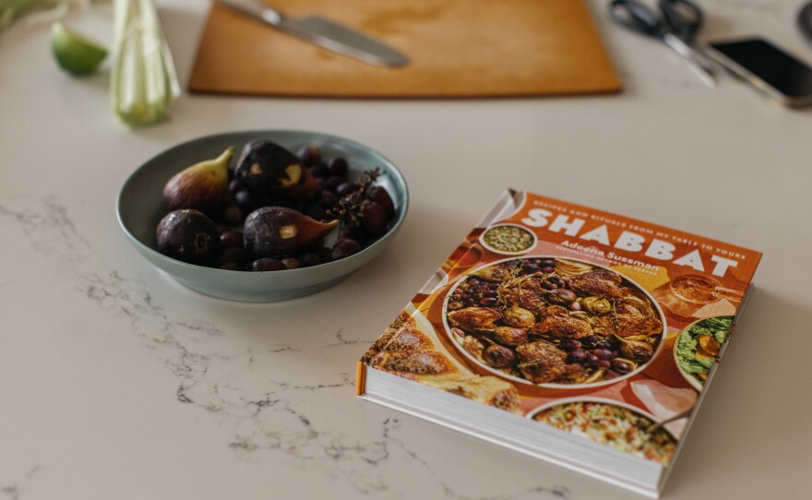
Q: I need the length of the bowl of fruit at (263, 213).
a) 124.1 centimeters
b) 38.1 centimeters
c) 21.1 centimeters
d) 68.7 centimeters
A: c) 21.1 centimeters
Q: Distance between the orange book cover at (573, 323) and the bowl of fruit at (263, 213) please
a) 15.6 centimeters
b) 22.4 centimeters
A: b) 22.4 centimeters
